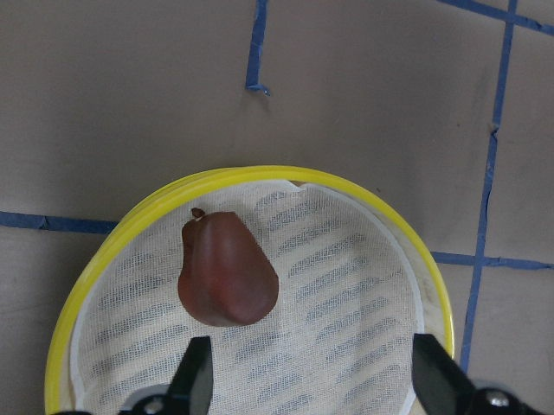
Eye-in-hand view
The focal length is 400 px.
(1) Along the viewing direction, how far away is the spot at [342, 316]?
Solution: about 10.5 inches
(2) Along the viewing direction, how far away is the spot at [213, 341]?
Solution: about 9.5 inches
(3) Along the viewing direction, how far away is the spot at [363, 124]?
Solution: about 13.7 inches
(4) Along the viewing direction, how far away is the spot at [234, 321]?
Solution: about 8.4 inches
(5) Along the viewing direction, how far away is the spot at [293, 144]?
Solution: about 13.1 inches
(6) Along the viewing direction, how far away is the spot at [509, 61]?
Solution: about 15.3 inches
